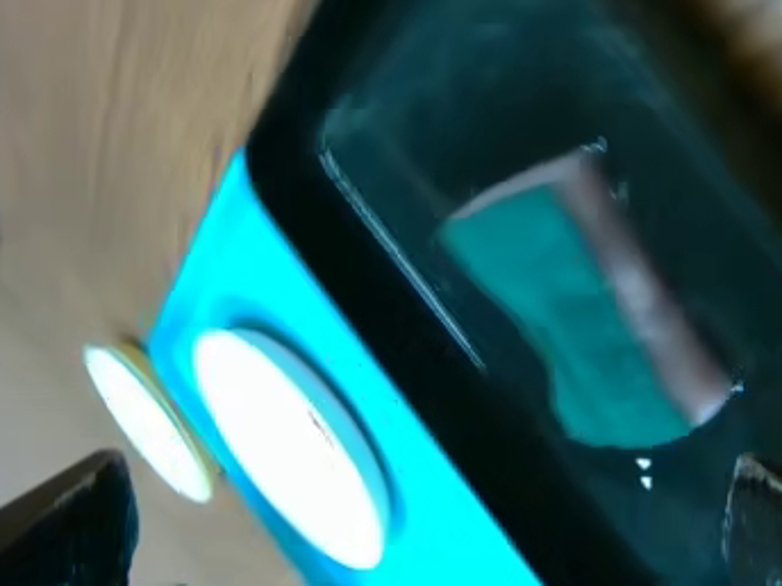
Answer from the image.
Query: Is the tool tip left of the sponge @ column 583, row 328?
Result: yes
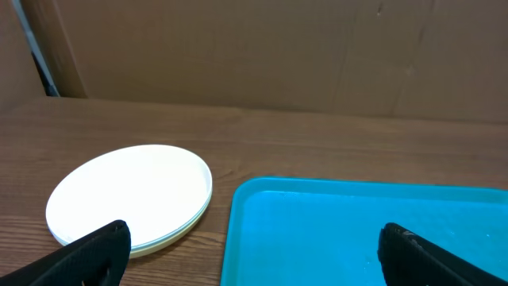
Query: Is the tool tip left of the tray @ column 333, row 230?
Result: yes
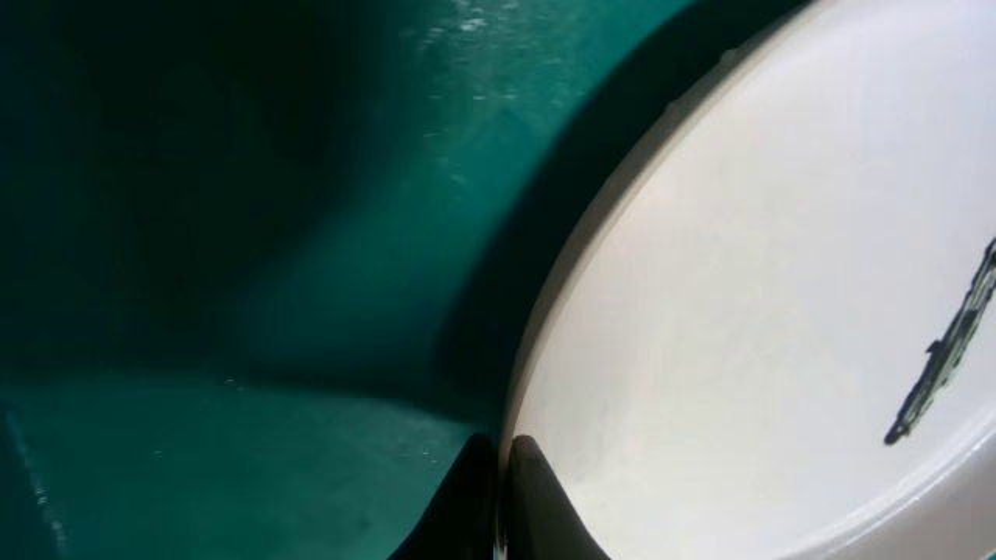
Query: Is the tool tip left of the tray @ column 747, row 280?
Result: yes
